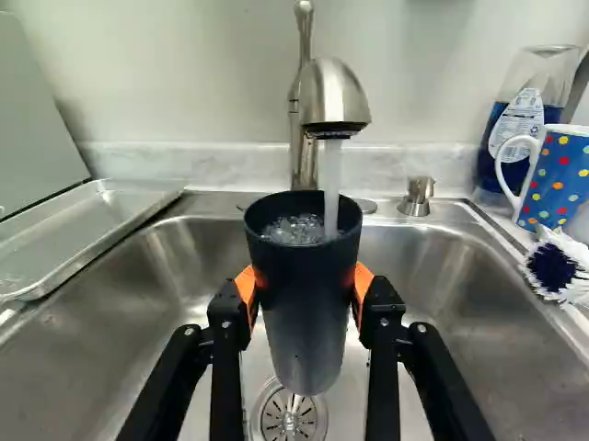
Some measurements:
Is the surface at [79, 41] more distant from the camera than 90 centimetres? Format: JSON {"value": false}
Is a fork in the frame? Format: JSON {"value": false}
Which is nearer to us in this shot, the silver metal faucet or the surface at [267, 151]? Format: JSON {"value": "silver metal faucet"}
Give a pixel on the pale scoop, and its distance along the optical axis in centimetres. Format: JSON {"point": null, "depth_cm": null}
